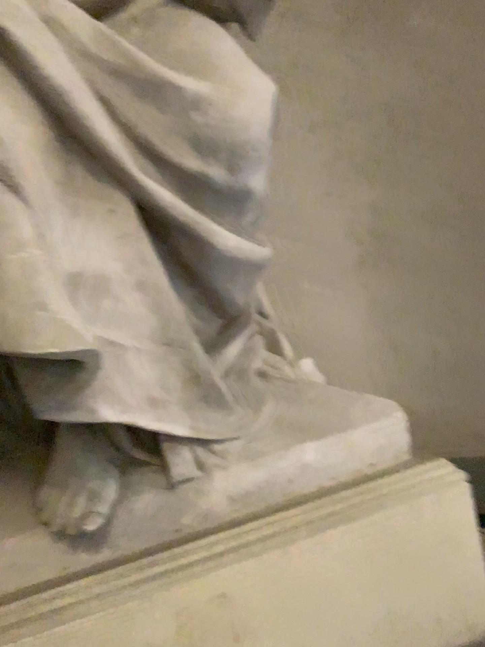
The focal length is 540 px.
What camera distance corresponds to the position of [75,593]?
1197 mm

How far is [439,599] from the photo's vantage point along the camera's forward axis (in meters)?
1.47

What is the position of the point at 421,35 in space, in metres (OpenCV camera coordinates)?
(0.71, -1.14, 2.16)

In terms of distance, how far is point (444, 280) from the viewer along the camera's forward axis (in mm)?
2250

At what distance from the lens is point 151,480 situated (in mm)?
1347

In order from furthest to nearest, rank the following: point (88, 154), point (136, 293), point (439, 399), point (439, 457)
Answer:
point (439, 399) > point (439, 457) > point (136, 293) > point (88, 154)

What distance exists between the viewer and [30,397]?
37.2 inches

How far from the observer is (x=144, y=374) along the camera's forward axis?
3.99 feet

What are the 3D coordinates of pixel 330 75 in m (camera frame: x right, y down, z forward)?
(0.38, -1.07, 2.34)

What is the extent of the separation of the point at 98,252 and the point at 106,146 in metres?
0.21

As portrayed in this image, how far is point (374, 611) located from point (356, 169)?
5.60 feet

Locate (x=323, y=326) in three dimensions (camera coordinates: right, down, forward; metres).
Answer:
(0.36, 0.02, 2.43)

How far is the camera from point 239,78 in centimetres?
124

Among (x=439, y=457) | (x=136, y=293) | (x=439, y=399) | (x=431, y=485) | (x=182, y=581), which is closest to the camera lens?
(x=136, y=293)

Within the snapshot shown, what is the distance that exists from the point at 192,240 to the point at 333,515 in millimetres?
787

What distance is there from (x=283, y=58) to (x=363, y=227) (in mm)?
832

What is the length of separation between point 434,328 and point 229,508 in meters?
1.31

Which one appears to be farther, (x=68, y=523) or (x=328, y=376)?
(x=328, y=376)

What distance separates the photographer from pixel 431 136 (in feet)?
7.19

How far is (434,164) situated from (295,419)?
129 centimetres

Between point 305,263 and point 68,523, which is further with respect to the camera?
point 305,263

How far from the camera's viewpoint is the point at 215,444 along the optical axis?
55.8 inches

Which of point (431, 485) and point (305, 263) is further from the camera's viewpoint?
point (305, 263)
